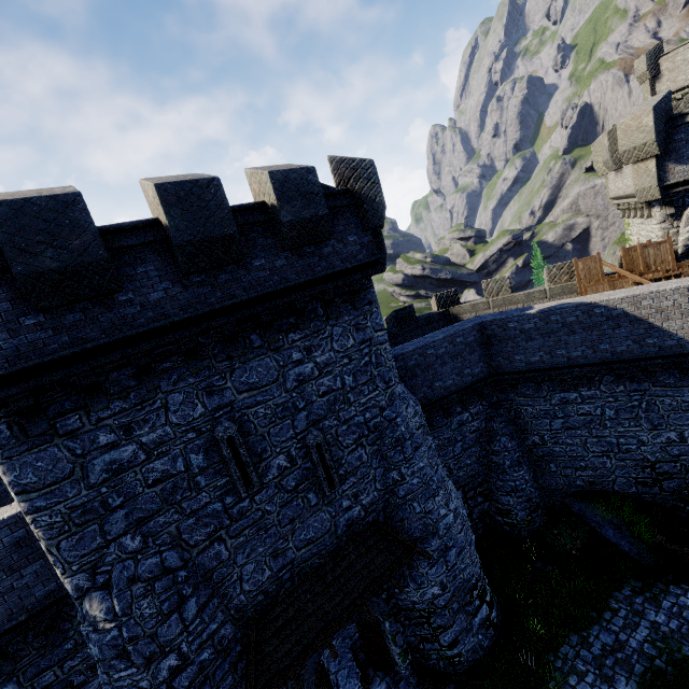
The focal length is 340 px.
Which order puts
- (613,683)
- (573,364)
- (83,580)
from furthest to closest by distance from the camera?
(573,364) > (613,683) > (83,580)

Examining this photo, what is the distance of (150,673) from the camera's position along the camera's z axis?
24.0 ft

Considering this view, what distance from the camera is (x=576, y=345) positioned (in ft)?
46.2

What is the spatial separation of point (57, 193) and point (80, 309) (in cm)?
205

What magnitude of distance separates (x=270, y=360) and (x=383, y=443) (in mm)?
4874

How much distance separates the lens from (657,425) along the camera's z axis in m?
14.3

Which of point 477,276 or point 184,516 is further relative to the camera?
point 477,276

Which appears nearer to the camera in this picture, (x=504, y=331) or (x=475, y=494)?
(x=504, y=331)

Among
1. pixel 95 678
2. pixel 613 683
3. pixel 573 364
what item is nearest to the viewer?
pixel 95 678

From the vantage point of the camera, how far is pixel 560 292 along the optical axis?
17156mm

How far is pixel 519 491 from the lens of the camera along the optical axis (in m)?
16.2

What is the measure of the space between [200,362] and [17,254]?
3.68 metres

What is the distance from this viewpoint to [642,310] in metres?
12.8

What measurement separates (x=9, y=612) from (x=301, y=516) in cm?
743

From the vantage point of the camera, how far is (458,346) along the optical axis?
15.0 m

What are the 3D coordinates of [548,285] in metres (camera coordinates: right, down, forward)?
(10.39, -2.99, 17.55)

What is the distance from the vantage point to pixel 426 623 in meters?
12.1

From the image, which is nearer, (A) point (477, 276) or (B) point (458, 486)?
(B) point (458, 486)

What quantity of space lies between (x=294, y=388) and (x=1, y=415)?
5.92m

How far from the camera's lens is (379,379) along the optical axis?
37.2 ft

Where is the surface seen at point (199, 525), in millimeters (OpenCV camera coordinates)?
(-3504, 4389, 8336)

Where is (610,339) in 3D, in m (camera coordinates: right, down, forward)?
(10.47, -0.19, 13.54)

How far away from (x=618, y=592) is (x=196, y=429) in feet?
54.1
